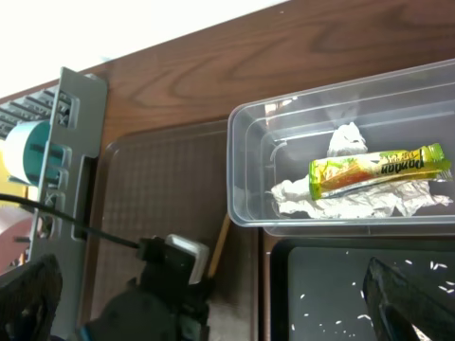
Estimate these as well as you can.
[request] How far must I push the gripper forward so the fingertips line up with the green-and-yellow wrapper located at (340, 174)?
(A) 432 millimetres (B) 229 millimetres (C) 64 millimetres (D) 121 millimetres
[reply] (B) 229 millimetres
[request] How far does the green-and-yellow wrapper located at (340, 174) sit to either side of the jaws?
(A) 141 millimetres left (B) 141 millimetres right
[reply] (B) 141 millimetres right
